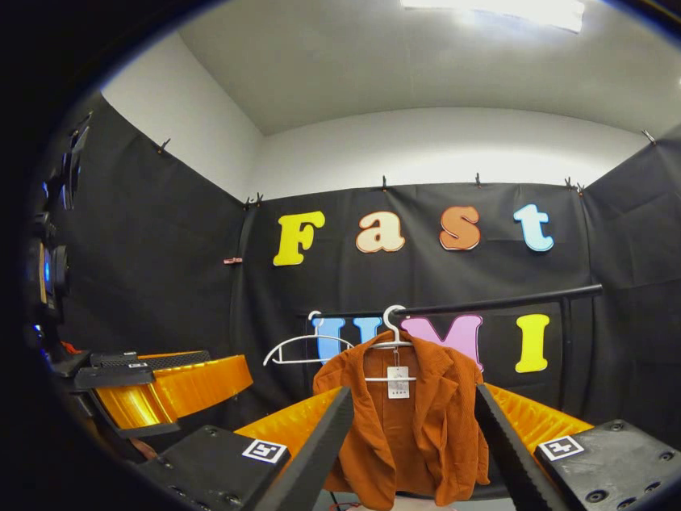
(1) If you measured from the camera, would the surface at [498, 289] or the surface at [345, 277] be closer?
Solution: surface at [498, 289]
(2) If you measured from the camera, would the surface at [265, 320] or the surface at [443, 323] be closer?
Solution: surface at [443, 323]
(3) If you measured from the camera, would the surface at [573, 313] or the surface at [574, 195] be closer?
Solution: surface at [573, 313]
(4) Say how far the surface at [345, 277] is from the surface at [443, 323]. Give it in cm.
Solution: 51
(5) Looking at this photo, what's the depth of the surface at [376, 308] in cm?
Solution: 112
(6) Not the pixel distance, the real one: how far is the surface at [573, 313] from the surface at [265, 320] in cm?
Solution: 151
(7) what's the real distance the surface at [498, 289] to the surface at [376, 308]
Give it in cm.
Solution: 56
